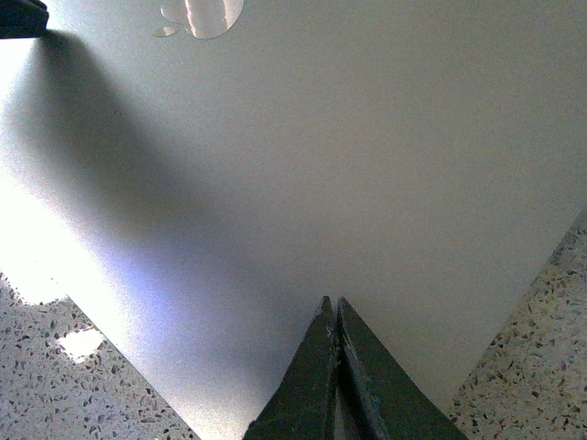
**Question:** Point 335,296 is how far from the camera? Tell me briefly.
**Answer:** Point 335,296 is at a depth of 11.0 cm.

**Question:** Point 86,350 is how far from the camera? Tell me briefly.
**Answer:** Point 86,350 is at a depth of 14.3 cm.

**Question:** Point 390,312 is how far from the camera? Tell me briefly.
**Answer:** Point 390,312 is at a depth of 11.0 cm.

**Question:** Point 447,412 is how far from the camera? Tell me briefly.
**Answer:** Point 447,412 is at a depth of 12.3 cm.

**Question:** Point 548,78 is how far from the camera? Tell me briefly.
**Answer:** Point 548,78 is at a depth of 12.1 cm.

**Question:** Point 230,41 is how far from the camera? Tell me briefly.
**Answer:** Point 230,41 is at a depth of 13.9 cm.

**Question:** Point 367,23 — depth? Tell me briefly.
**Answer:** Point 367,23 is at a depth of 13.3 cm.

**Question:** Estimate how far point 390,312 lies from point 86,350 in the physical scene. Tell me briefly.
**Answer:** The distance of point 86,350 from point 390,312 is about 11.8 cm.

